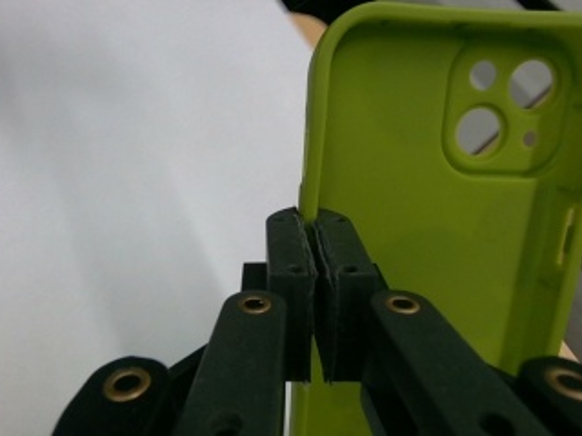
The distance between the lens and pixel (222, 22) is 16.7 inches.
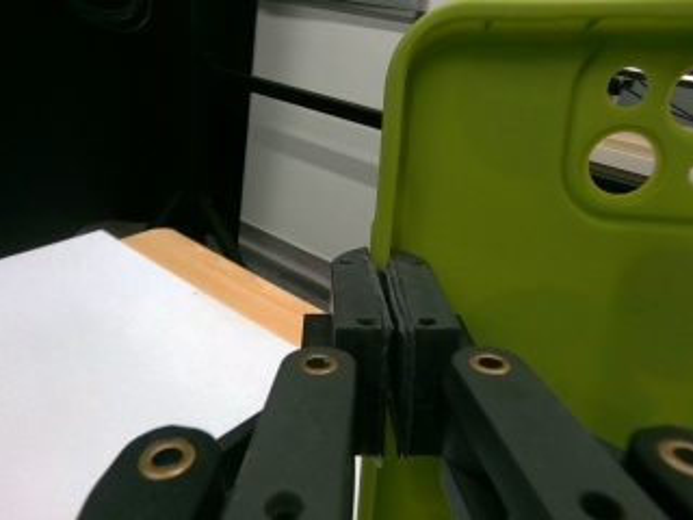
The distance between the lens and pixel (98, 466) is 12.8 inches.
